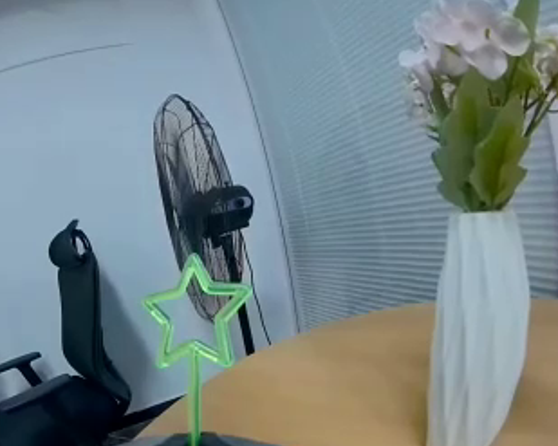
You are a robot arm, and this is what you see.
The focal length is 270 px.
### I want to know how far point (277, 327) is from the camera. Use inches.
55.0 in.

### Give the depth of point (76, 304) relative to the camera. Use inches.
Roughly 33.1 in from the viewpoint.

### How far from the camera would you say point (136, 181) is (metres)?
Looks like 1.284 m.

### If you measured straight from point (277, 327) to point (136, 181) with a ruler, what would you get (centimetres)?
Around 106.5 cm.

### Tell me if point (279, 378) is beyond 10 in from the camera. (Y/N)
Y

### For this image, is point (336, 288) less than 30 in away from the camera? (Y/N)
N

